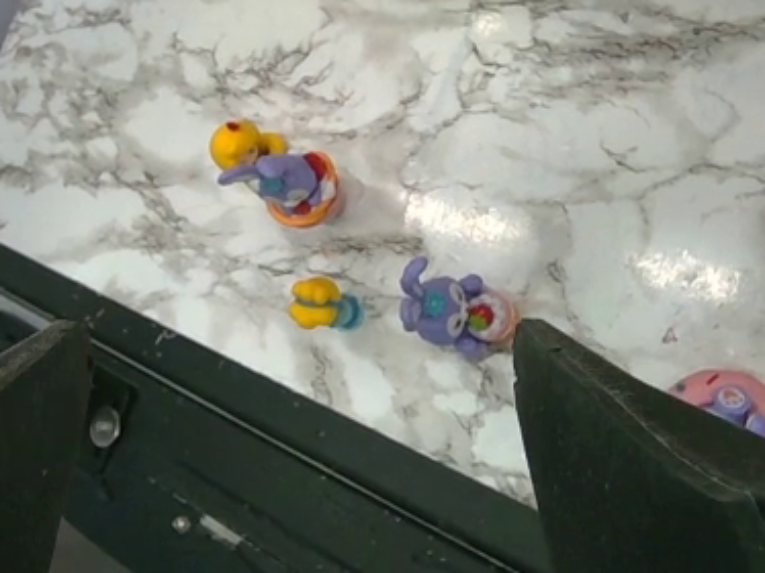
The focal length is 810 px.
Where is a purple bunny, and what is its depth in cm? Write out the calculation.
Position in the image: (436, 312)
Edges: (435, 345), (457, 281)
Apparent size = sqrt((457 - 435)**2 + (345 - 281)**2) = 68 px
Real size ~ 3.6 cm
Distance from the camera = focal length * real size / apparent size = 810 * 3.6 / 68 = 42.9 cm
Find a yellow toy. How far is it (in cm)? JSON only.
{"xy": [240, 144], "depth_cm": 52.9}
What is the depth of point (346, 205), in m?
0.53
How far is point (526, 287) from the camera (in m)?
0.45
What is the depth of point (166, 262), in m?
0.61
